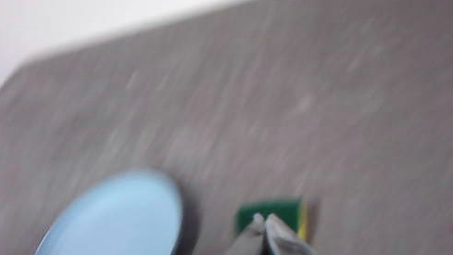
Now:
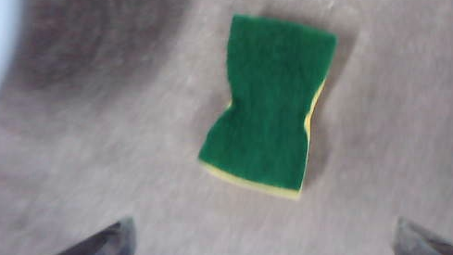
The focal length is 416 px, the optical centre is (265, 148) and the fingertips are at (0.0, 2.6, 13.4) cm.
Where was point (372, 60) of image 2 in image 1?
[334, 212]
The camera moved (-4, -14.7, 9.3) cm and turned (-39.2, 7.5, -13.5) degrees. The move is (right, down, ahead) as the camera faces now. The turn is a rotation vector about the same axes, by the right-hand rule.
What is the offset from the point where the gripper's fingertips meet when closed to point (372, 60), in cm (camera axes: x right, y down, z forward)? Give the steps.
Match in image 1: (334, 212)
Lens distortion: small
Corrected for the turn = (334, 212) rotated by (39.2, -7.5, 13.5) degrees = (301, -82)
Parallax in y = -82 - 60 = -142 px
Pixels from centre = -82 - 148 = -230 px
Depth = (focal length · move down - pixels from centre · move ahead) / parallax = (416 · (-14.7) - (-230) · 9.3) / (-142) = (-6115.2 - (-2139)) / (-142) = -3976.2 / (-142) = 28.0 cm
Right of the camera = (x - centre x) · depth / focal length = (372 - 265) · 28.0 / 416 = 7.2 cm
Down from the camera = (y - centre y) · depth / focal length = (60 - 148) · 28.0 / 416 = -5.9 cm
From the fingertips = (right, down, depth) - fingertips = (7.2, -5.9, 28.0) - (0.0, 2.6, 13.4) = (7.2, -8.5, 14.6) cm
Would the fingertips close on that exact spot? no
